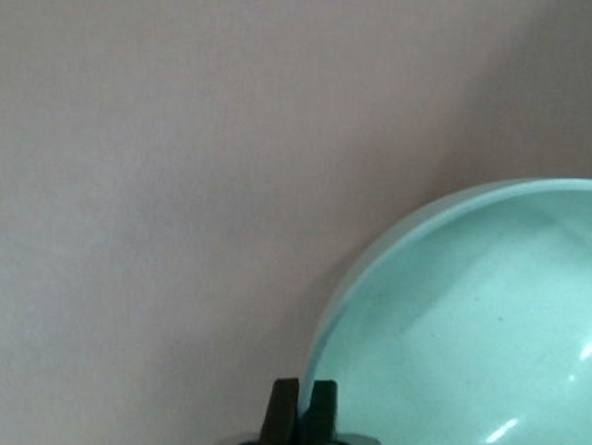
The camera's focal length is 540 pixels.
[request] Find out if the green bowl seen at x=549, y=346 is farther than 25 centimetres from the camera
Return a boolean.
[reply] False
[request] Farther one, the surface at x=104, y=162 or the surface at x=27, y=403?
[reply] The surface at x=27, y=403.
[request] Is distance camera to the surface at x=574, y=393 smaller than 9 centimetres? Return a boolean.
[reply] False
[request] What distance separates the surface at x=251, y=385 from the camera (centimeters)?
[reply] 24.3 centimetres.
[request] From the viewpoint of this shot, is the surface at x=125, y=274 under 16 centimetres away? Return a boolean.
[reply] False
